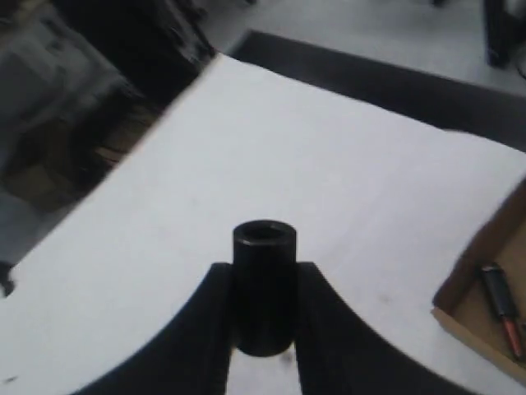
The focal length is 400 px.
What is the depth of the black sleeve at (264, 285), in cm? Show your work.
Physical span ≈ 3.6 cm
Edges: (264, 220), (264, 356)
Span in pixels = 356 - 220 = 136 px
Distance = focal length · physical span / span in pixels = 400 · 3.6 / 136 = 10.6 cm
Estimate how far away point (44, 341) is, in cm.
48.7
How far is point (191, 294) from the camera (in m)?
0.437
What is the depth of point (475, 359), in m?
0.301
